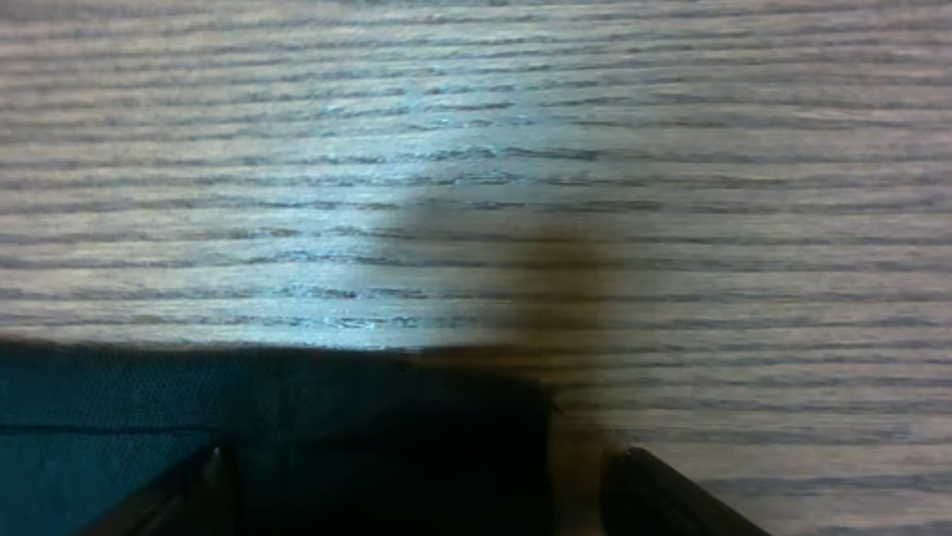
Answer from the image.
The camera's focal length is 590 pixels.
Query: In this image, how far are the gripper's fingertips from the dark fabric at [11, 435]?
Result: roughly 0.074 m
